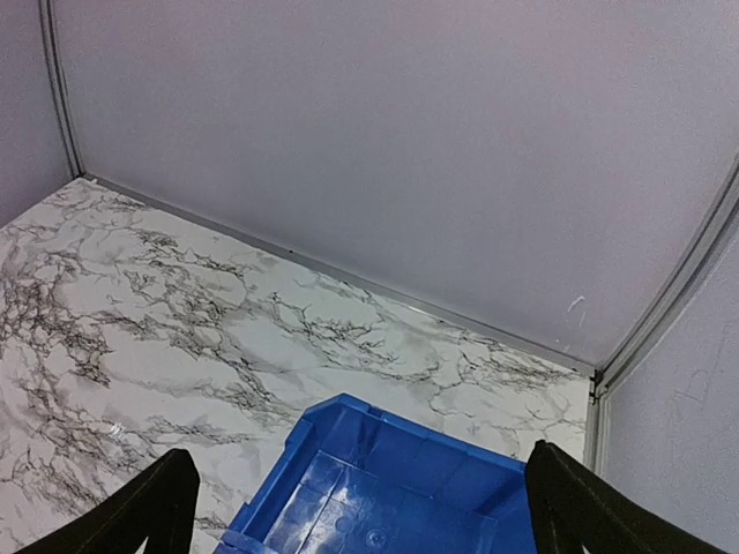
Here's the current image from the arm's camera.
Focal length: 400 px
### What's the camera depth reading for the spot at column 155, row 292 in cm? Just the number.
53.3

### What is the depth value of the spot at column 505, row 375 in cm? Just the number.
48.3

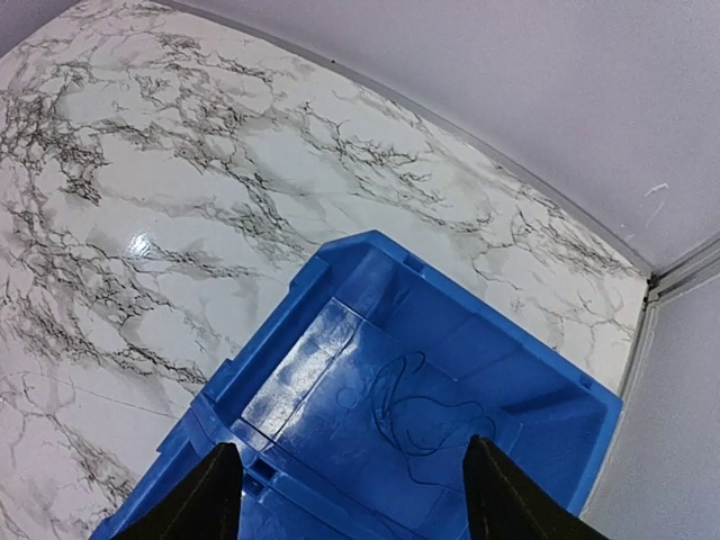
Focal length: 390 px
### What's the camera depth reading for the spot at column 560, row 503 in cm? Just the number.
17.8

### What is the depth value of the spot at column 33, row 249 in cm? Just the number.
31.9

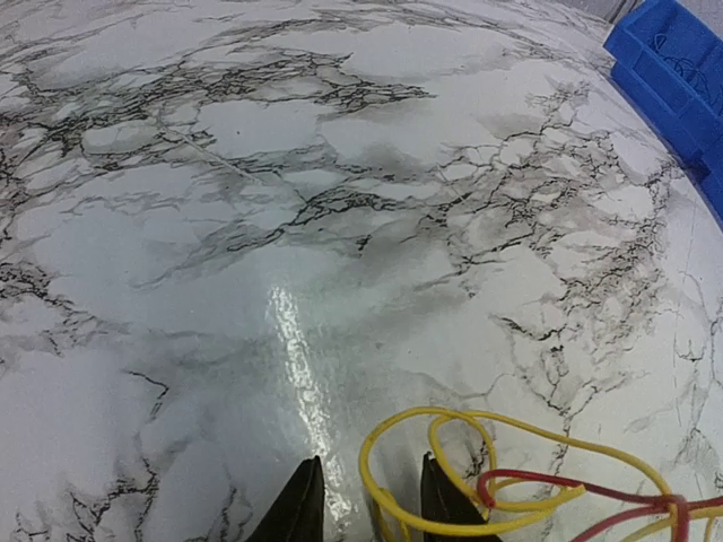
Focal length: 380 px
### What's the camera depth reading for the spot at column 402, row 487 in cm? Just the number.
10.0

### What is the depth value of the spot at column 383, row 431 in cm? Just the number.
10.7

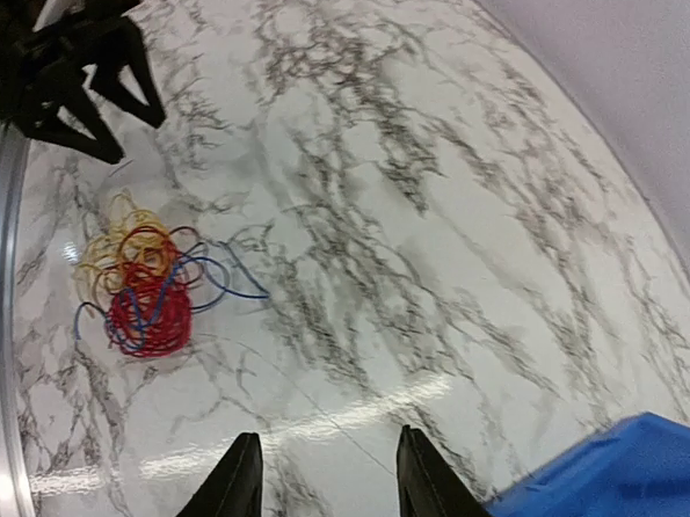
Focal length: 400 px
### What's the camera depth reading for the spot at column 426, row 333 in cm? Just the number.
30.5

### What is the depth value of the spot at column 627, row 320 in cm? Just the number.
33.2

